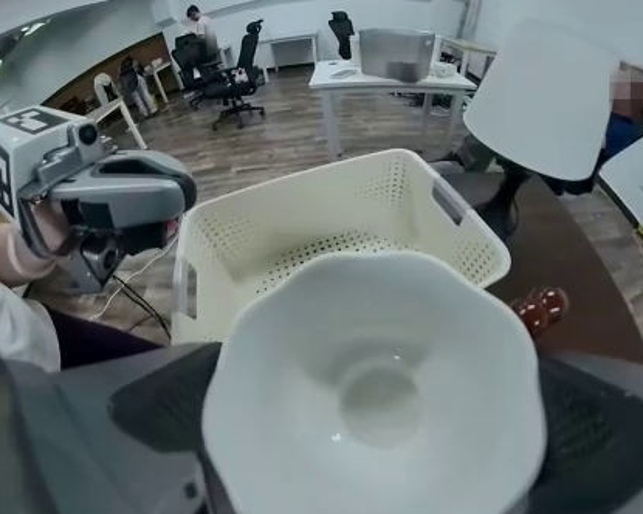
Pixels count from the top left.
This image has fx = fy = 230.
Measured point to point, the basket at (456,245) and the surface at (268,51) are 5266 mm apart.
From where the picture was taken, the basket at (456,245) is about 281 mm away.
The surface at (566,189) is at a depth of 812 mm.
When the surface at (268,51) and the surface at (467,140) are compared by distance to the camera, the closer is the surface at (467,140).
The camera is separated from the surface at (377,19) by 2917 mm.
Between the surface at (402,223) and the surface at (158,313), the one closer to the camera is the surface at (402,223).
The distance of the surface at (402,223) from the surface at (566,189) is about 1272 mm.
